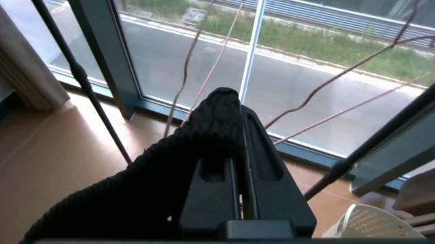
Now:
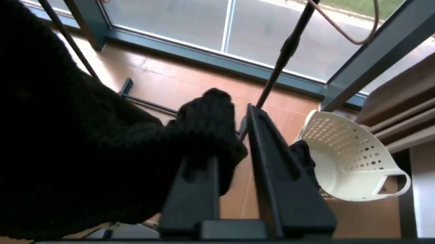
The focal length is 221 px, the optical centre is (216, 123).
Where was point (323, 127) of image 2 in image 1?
[361, 218]
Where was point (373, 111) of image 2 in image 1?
[414, 201]
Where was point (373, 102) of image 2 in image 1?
[413, 190]
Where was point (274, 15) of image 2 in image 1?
[303, 99]
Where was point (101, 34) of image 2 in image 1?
[132, 103]
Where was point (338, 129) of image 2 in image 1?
[379, 222]
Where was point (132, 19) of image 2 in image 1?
[162, 92]
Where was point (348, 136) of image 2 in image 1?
[392, 232]
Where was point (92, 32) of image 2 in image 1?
[124, 101]
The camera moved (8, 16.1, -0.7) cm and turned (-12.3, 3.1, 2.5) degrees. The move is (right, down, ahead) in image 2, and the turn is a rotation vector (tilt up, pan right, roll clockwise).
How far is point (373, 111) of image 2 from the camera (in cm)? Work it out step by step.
Same point in image 1: (414, 201)
Lens distortion: small
With the camera's turn undone = (414, 201) rotated by (12.3, -3.1, -2.5) degrees = (387, 141)
Parallax in y = 141 − 111 = 30 px
Pixels from centre = 141 − 123 = 18 px
Depth = (focal length × move down − pixels from centre × move ahead) ÷ parallax = (221 × 16.1 − 18 × (-0.7)) ÷ 30 = (3558.1 − (-12.6)) ÷ 30 = 3570.7 ÷ 30 = 119.0 cm
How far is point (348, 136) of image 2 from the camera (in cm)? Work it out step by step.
Same point in image 1: (392, 232)
Lens distortion: small
With the camera's turn undone = (392, 232) rotated by (12.3, -3.1, -2.5) degrees = (365, 169)
Parallax in y = 169 − 136 = 33 px
Pixels from centre = 169 − 123 = 46 px
Depth = (focal length × move down − pixels from centre × move ahead) ÷ parallax = (221 × 16.1 − 46 × (-0.7)) ÷ 33 = (3558.1 − (-32.2)) ÷ 33 = 3590.3 ÷ 33 = 108.8 cm
